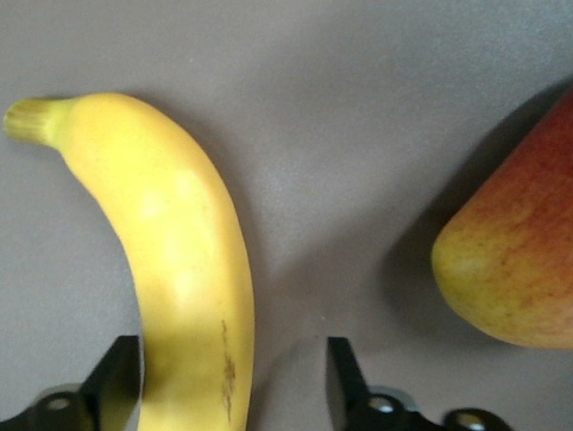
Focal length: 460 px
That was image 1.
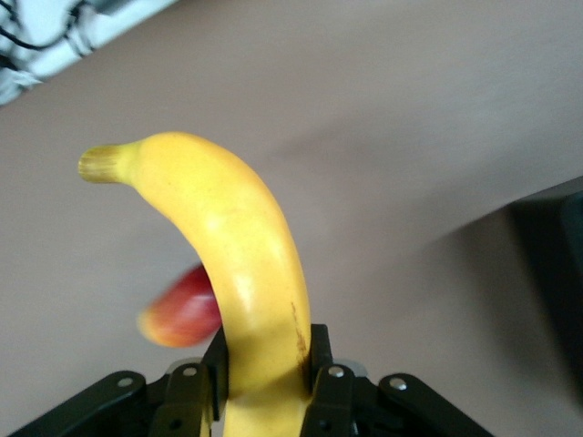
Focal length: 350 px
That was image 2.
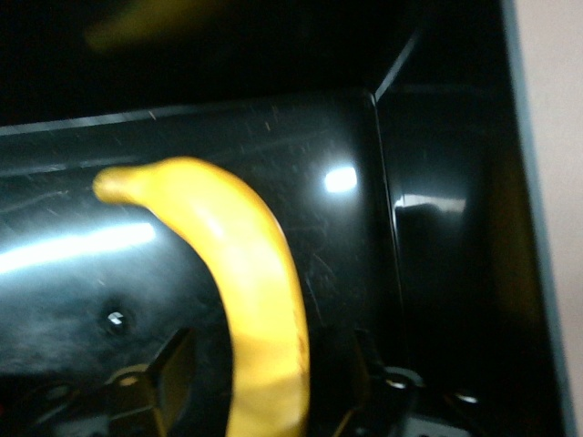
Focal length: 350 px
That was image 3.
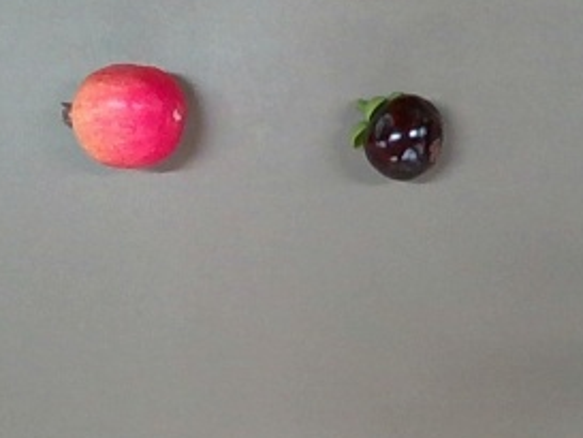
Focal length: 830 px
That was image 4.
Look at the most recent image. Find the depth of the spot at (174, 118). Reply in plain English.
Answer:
That's 59.7 cm.
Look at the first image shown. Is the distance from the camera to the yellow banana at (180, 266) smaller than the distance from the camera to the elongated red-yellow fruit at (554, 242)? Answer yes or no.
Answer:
No
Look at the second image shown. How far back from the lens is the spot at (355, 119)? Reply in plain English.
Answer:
Around 34.5 cm.
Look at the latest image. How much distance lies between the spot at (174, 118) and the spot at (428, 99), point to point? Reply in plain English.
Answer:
About 18.8 cm.
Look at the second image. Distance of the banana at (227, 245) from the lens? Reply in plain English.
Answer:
Estimated at 12.6 cm.
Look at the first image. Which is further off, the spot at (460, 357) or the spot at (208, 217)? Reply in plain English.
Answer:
The spot at (460, 357) is the farther one.
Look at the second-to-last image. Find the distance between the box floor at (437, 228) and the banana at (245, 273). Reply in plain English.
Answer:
Looks like 7.9 cm.
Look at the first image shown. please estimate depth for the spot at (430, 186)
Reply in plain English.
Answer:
It's roughly 16.5 cm from the lens.
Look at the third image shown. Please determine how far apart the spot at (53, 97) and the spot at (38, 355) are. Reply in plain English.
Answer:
roughly 12.9 cm
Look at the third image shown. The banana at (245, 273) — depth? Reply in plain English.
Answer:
About 13.5 cm from the camera.
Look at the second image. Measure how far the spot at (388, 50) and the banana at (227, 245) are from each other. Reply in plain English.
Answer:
It's about 29.8 cm.
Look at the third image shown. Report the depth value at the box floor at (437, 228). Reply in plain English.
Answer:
14.3 cm.
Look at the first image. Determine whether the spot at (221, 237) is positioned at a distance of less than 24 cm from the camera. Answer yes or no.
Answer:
Yes
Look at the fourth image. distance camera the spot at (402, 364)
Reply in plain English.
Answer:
64.3 cm.
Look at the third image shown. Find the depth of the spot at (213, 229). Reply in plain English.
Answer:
Close to 13.7 cm.
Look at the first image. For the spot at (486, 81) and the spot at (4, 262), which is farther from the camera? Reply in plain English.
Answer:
Looks like the spot at (4, 262).
